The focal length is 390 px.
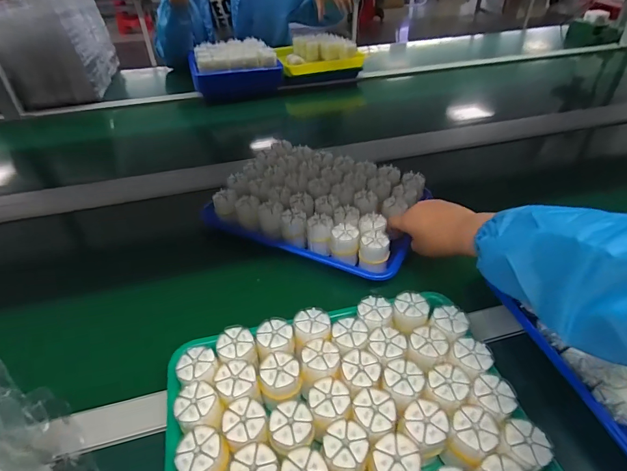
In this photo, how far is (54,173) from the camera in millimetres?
1150

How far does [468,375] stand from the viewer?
1.193 feet

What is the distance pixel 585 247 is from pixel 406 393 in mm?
188

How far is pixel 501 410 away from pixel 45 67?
1.256 meters

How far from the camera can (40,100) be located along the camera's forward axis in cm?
104.0

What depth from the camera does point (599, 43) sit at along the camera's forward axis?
1539mm

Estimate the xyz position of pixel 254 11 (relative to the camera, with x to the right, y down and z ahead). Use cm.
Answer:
(-20.6, -78.4, 135.4)

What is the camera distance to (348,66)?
1.166m

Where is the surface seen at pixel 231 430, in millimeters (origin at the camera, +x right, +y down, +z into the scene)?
(-70, 166, 330)

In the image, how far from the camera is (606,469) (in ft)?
1.190

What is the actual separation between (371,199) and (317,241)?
0.108 m

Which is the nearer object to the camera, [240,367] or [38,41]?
[240,367]

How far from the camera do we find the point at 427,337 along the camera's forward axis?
0.393 meters

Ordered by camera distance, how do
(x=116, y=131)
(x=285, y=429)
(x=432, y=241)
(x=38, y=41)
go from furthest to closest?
(x=116, y=131)
(x=38, y=41)
(x=432, y=241)
(x=285, y=429)

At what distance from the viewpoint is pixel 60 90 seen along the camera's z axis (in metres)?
1.065

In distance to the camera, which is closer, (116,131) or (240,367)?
(240,367)

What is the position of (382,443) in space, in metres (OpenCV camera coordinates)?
(0.057, 0.172, 0.321)

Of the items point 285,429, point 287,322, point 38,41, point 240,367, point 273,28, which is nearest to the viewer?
point 285,429

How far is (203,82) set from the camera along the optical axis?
1080mm

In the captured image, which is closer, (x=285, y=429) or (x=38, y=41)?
(x=285, y=429)

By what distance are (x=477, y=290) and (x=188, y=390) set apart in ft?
1.238

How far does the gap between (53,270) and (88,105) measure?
1571 millimetres

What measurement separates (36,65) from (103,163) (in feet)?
1.058
